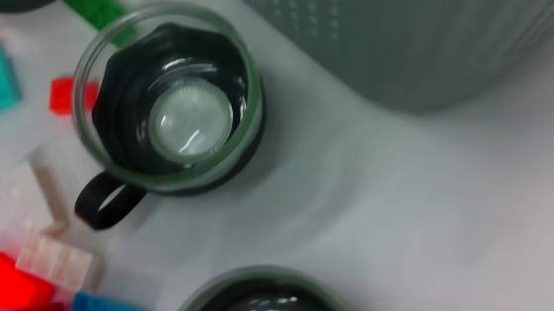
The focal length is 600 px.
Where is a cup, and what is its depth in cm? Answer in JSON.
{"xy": [173, 126], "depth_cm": 27.4}
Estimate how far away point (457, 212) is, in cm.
24.5
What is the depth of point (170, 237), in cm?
26.0
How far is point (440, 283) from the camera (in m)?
0.238
